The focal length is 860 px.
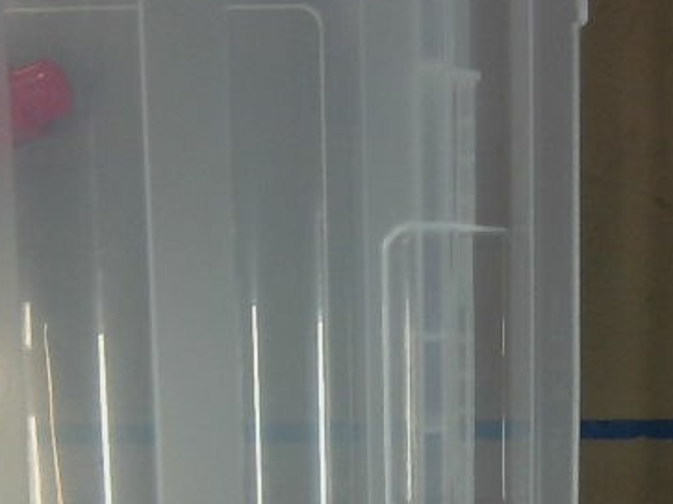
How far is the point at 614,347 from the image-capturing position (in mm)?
426

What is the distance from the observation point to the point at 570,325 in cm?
25.3

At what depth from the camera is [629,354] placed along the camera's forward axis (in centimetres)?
42.6

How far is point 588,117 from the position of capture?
42.4 cm

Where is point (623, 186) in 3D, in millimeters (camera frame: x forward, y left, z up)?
(424, -142, 33)

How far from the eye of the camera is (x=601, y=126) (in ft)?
1.391

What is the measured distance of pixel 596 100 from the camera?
424mm

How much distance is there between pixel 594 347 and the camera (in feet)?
1.398

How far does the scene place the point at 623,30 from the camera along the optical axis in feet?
1.387

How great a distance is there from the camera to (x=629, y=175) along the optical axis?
0.424 m

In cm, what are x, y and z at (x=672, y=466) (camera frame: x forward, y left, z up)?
(42.6, -17.2, -11.0)
